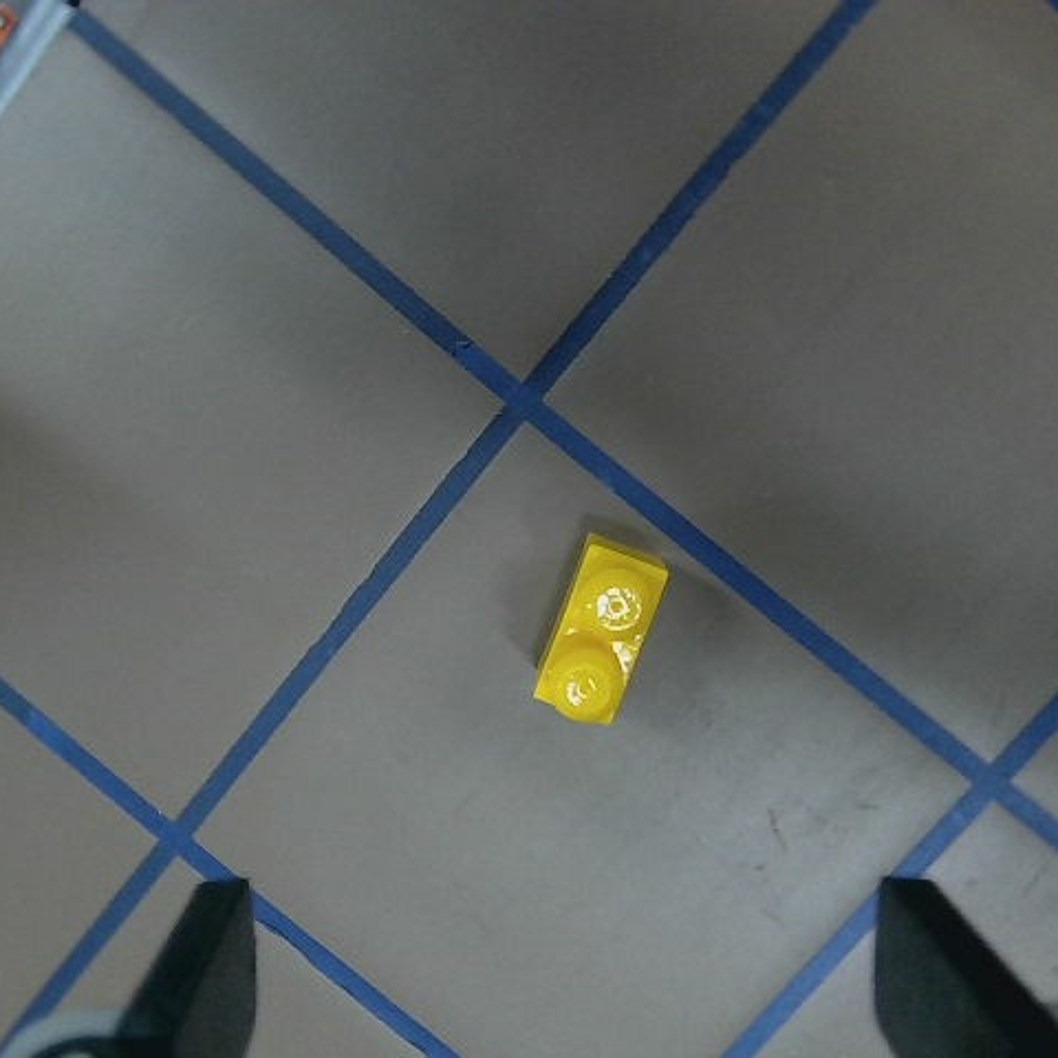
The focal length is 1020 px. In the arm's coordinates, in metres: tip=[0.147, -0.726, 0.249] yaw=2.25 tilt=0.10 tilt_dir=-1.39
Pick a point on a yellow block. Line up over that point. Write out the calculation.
Yellow block: pixel (620, 583)
Where the gripper would land: (582, 657)
Error right in the picture ≈ 0.014 m
Error up in the picture ≈ 0.026 m
Picture right, in the arm's axes = (cos(yaw), sin(yaw)) = (cos(2.25), sin(2.25)) = (-0.628, 0.778)
Picture up, in the arm's axes = (-sin(yaw), cos(yaw)) = (-0.778, -0.628)
Move = error right × picture right + error up × picture up = 0.014 × (-0.628, 0.778) + 0.026 × (-0.778, -0.628) = (-0.029, -0.005) m
Target = tip + move = (0.147, -0.726) + (-0.029, -0.005) = (0.118, -0.731) m
Distance to move = √((-0.029)² + (-0.005)²) = 0.029 m
Lined up before the move (within 0.02 m)? 0.029 ≥ 0.02, so no
